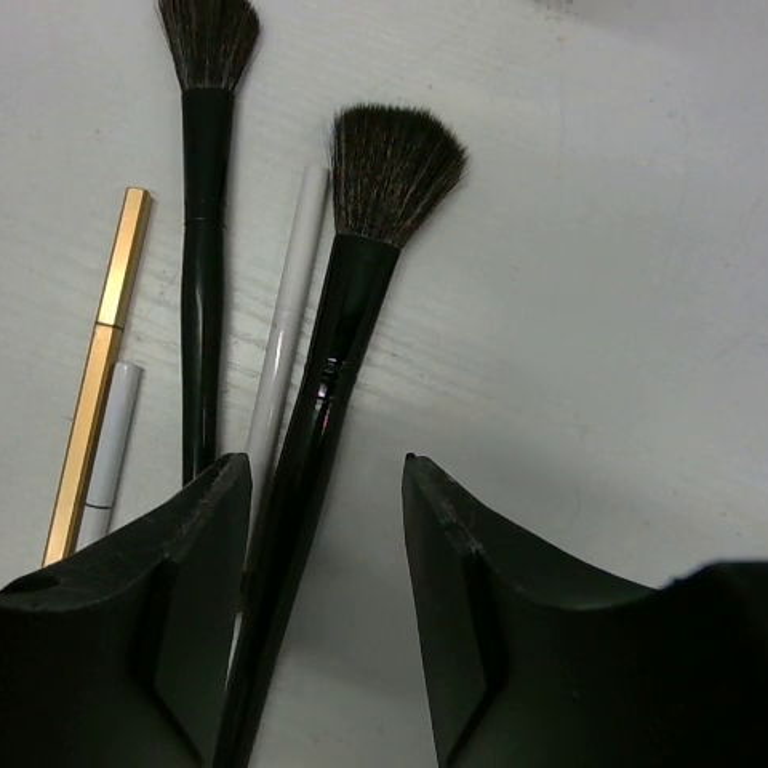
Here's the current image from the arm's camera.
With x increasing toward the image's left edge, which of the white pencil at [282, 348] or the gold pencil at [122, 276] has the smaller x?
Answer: the white pencil
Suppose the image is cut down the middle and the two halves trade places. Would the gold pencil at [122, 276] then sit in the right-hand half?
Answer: yes
